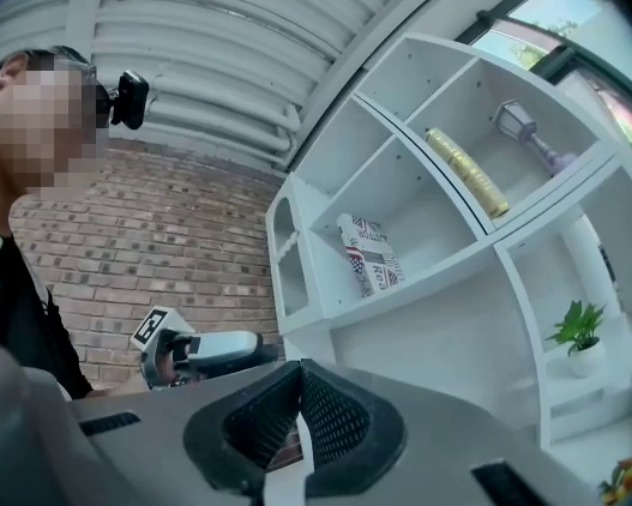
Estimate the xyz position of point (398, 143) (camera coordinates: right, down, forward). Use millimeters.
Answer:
(206, -272, 404)

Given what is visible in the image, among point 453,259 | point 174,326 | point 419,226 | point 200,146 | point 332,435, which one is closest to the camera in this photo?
point 332,435

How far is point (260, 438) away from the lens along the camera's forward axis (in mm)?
56

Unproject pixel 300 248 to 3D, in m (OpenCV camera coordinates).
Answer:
(-0.053, -0.015, 0.619)

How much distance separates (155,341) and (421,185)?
2.373 ft

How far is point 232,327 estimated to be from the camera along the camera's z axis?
26.28 inches

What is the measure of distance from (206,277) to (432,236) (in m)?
0.872

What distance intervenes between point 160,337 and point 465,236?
2.204ft

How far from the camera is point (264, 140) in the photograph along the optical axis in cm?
112.8

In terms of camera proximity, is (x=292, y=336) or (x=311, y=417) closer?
(x=311, y=417)

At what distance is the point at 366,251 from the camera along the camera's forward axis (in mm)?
467

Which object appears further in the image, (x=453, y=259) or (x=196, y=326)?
(x=196, y=326)

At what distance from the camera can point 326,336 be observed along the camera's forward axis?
2.510ft

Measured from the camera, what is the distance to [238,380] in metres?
0.070

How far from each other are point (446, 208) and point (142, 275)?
3.637 ft

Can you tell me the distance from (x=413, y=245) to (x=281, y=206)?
0.579 meters

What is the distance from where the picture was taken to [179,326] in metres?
0.179

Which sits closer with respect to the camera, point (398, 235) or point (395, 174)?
point (395, 174)

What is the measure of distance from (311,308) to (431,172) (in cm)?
45.4

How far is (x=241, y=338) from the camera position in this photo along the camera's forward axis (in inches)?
5.92

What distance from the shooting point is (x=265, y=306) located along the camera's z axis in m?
0.809

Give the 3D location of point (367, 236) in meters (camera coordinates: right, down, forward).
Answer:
(0.146, -0.047, 0.510)

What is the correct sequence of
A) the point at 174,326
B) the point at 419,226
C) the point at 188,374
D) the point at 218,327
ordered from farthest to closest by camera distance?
the point at 218,327
the point at 419,226
the point at 174,326
the point at 188,374
